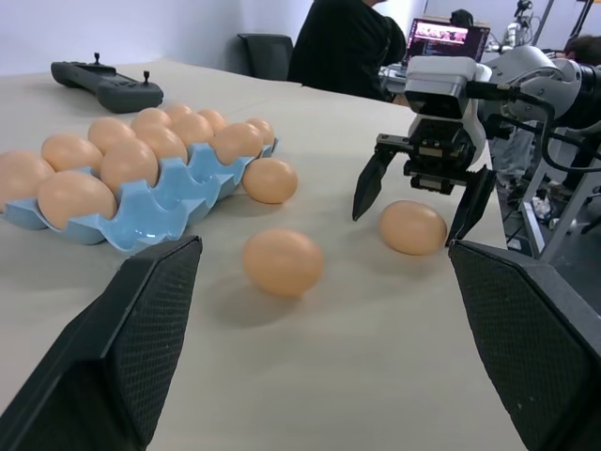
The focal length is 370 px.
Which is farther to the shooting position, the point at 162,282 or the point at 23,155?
the point at 23,155

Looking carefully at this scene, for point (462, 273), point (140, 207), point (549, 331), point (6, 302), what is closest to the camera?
point (549, 331)

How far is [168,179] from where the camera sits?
0.916 feet

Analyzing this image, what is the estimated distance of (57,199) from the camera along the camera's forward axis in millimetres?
217

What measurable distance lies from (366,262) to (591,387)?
0.21 meters

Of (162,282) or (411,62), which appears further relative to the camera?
(411,62)

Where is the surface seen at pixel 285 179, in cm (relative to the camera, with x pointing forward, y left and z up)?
(31.6, 1.2, 4.1)

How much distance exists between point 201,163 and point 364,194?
0.14 m

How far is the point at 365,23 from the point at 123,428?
47.70 inches

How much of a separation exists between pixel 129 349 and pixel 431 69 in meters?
0.27

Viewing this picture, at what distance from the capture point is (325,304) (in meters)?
0.22

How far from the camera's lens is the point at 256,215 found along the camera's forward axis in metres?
0.31

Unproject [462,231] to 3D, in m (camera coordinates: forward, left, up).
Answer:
(0.274, -0.122, -0.003)

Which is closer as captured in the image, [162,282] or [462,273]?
[162,282]

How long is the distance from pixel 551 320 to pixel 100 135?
1.016ft

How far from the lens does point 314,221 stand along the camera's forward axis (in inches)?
12.29

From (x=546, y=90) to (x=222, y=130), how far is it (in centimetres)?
29.4

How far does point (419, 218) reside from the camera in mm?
268

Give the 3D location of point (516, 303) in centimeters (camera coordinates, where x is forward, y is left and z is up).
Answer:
(7.2, -4.3, -1.5)

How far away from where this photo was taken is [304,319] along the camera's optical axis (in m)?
0.21

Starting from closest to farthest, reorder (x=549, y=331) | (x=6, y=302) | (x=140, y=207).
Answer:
(x=549, y=331) → (x=6, y=302) → (x=140, y=207)

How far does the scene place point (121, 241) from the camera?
22.6cm

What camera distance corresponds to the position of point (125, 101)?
0.52 meters
